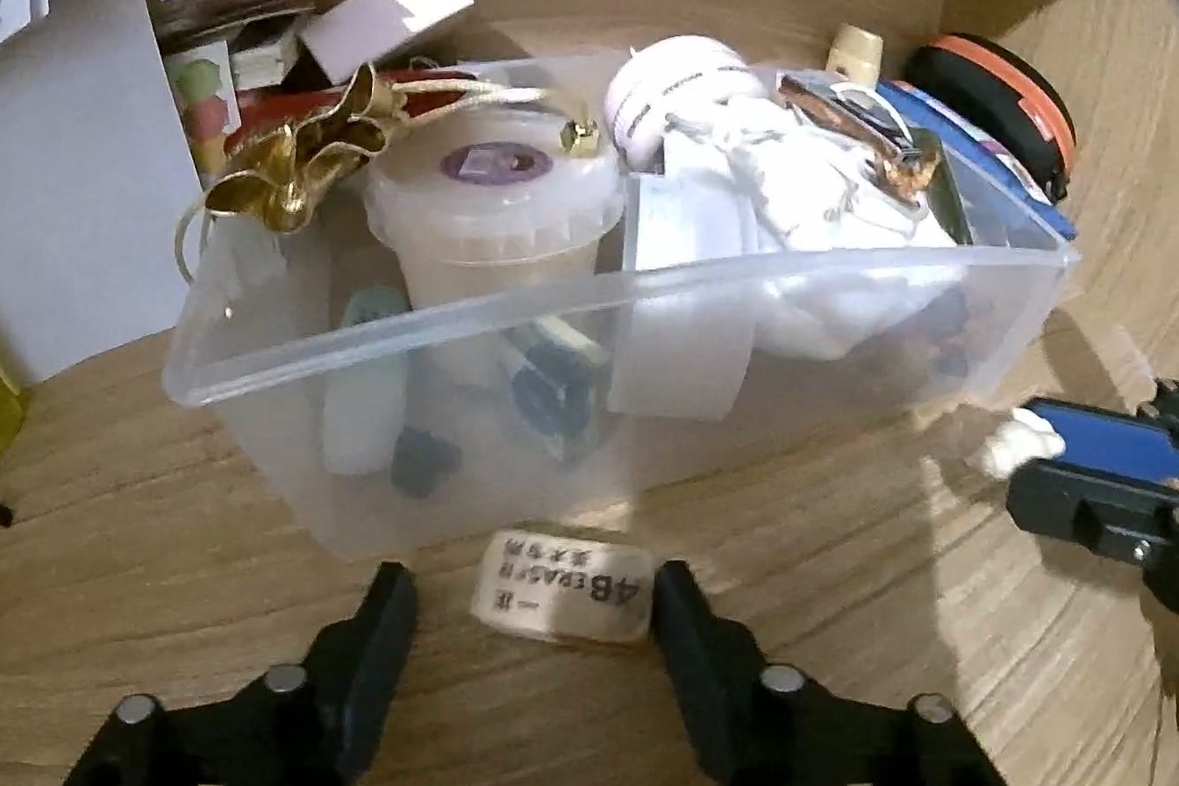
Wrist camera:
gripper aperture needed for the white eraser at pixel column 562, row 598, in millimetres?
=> 24
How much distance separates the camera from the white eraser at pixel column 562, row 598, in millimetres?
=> 117
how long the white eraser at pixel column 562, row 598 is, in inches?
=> 1.6
